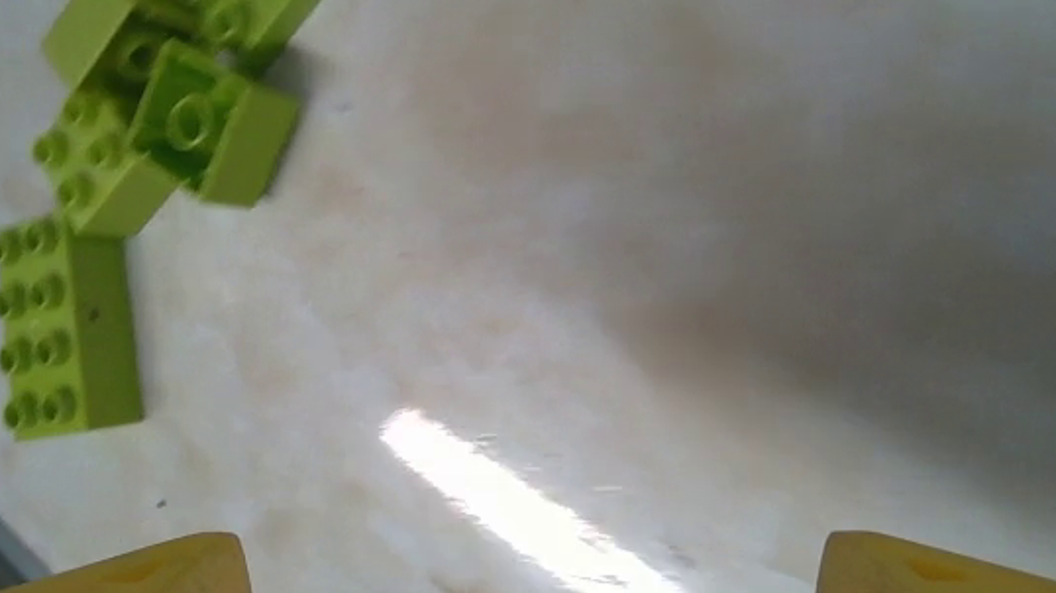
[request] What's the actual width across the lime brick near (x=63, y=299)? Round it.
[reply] 0.04 m
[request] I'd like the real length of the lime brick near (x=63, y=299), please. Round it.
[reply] 0.06 m
